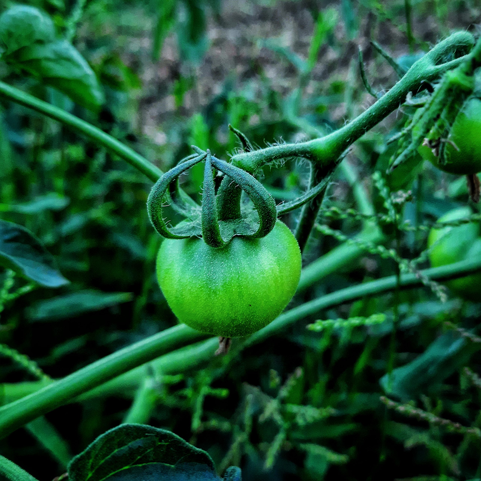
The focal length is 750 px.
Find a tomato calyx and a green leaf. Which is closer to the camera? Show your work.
Tomato calyx: pixel (211, 202), depth ~ 15.1 cm
Green leaf: pixel (74, 304), depth ~ 30.2 cm
Compare the depths: 15.1 < 30.2
Closer to the camera: tomato calyx
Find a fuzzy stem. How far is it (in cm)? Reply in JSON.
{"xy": [368, 118], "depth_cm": 16.0}
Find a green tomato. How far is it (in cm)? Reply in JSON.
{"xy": [230, 281], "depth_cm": 15.7}
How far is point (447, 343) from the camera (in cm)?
27.6
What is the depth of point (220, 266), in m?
0.158
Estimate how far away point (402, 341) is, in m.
0.334
